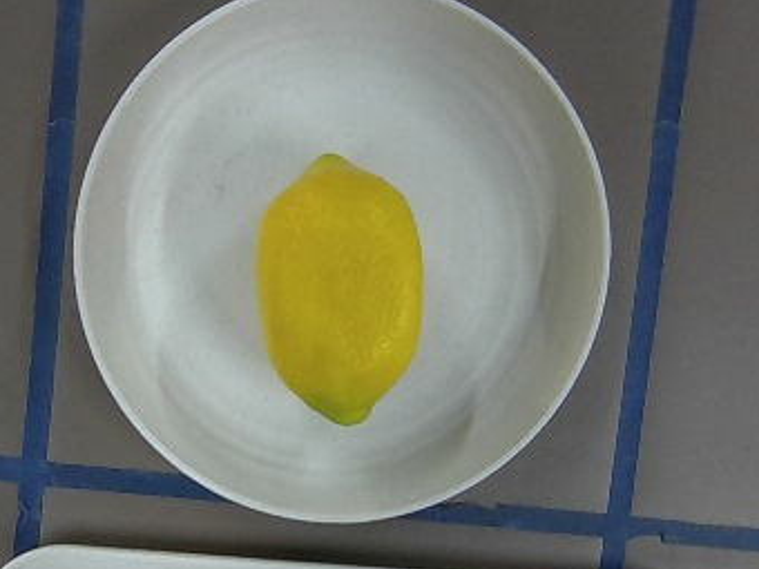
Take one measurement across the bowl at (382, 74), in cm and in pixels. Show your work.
Physical size ≈ 19.6 cm
Edges: (74, 248), (608, 248)
Size in pixels = 608 − 74 = 534 px
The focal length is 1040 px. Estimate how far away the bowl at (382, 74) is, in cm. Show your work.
Depth = focal length × physical size ÷ size in pixels = 1040 × 19.6 ÷ 534 = 38.2 cm
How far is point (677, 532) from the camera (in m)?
0.42
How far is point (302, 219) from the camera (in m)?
0.35
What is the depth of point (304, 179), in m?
0.36
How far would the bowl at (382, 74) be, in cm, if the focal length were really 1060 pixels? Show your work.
Depth = focal length × physical size ÷ size in pixels = 1060 × 19.6 ÷ 534 = 38.9 cm
